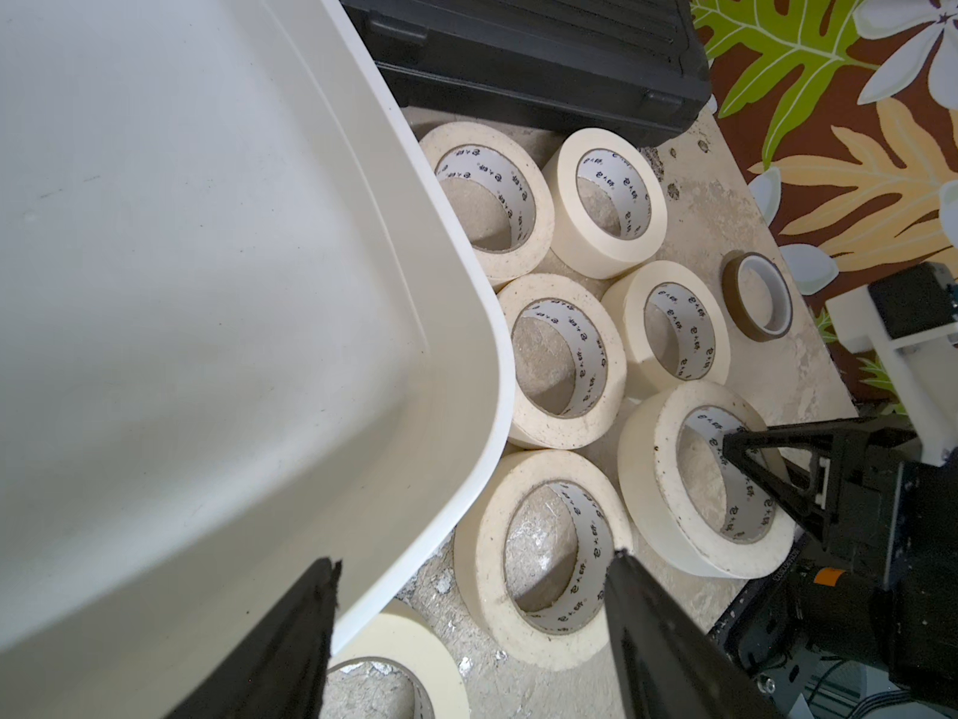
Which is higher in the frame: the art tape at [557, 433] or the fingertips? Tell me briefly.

The art tape at [557, 433] is higher in the frame.

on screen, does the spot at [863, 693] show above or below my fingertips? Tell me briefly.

The spot at [863, 693] appears below the fingertips in the image.

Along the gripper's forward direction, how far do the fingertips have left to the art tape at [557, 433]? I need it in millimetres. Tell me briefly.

152 mm or so.

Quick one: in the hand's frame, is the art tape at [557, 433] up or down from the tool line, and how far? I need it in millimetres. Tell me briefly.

You'd move 76 mm down.

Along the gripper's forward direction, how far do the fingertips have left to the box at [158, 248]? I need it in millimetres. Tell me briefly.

165 mm or so.

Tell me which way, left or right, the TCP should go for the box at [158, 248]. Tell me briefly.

Hmm, left.

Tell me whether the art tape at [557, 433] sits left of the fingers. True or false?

false

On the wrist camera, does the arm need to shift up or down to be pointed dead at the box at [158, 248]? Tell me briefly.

Up, in the image.

